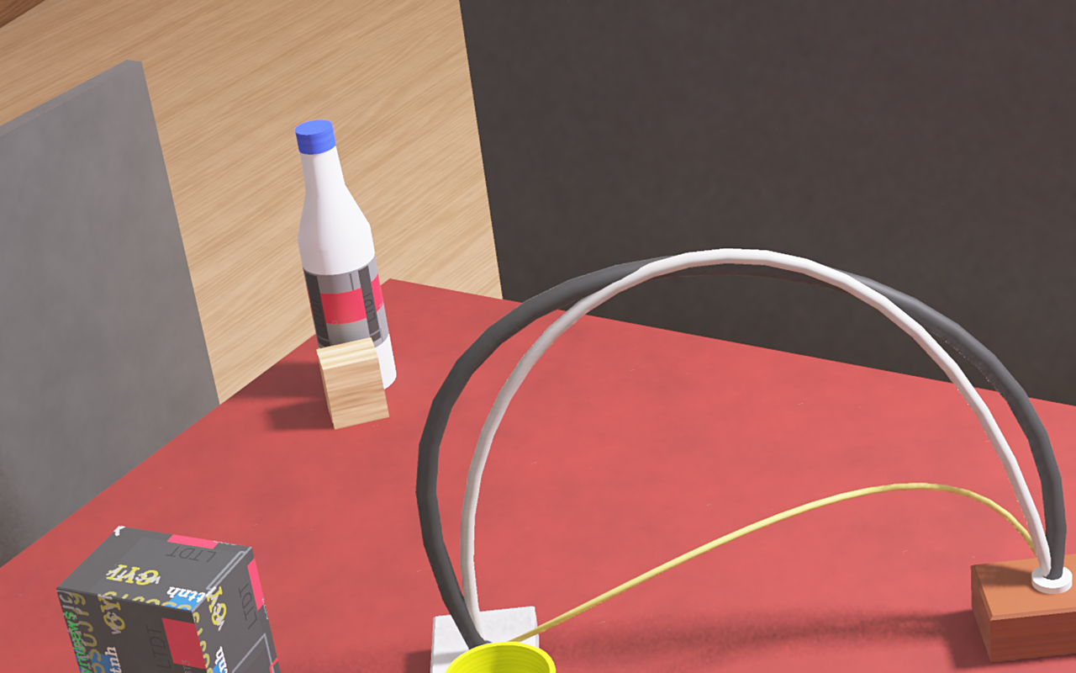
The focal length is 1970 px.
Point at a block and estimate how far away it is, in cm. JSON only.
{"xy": [353, 383], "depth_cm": 158.5}
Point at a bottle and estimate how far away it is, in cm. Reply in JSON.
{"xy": [338, 252], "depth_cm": 158.0}
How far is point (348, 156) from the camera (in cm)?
408.7
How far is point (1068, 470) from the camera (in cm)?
142.0
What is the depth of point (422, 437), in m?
1.20
